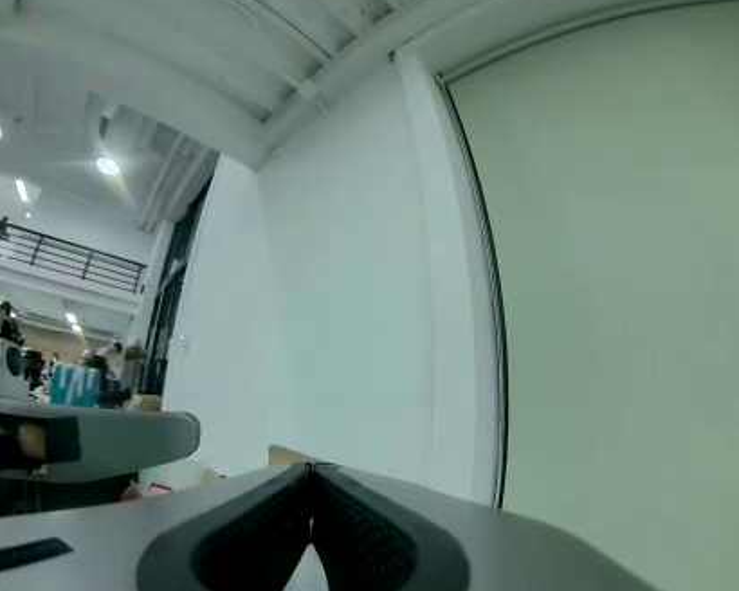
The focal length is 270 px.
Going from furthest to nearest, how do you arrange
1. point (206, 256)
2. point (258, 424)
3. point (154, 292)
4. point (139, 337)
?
point (154, 292) > point (139, 337) > point (206, 256) > point (258, 424)

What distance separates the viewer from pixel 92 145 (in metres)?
3.122

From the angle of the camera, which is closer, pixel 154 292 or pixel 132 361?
pixel 132 361

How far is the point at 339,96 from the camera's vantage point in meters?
1.421

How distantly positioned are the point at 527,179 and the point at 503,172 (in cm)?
9.3

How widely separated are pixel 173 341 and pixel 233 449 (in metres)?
1.453

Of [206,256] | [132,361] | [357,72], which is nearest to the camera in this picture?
[357,72]

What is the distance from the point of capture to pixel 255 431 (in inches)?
37.18

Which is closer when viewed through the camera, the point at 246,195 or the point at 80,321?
the point at 246,195

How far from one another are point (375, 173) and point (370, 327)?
605 mm

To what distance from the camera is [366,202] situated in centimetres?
100.0

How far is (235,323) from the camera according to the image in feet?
4.305

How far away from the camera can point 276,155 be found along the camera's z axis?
5.599 feet

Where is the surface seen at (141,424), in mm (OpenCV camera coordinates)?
(-102, 59, 88)

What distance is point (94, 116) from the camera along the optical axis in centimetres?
268.4

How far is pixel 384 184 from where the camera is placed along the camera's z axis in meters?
0.974

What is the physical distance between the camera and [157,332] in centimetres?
359.8

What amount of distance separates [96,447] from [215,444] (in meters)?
1.396

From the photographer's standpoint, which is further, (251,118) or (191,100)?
(251,118)

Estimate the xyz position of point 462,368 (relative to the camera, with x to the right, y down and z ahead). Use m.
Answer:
(0.204, 0.154, 0.574)

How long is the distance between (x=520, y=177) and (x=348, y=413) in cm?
95.6

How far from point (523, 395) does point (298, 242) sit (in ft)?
3.364

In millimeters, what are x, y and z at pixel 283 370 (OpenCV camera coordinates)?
(-321, 286, 966)
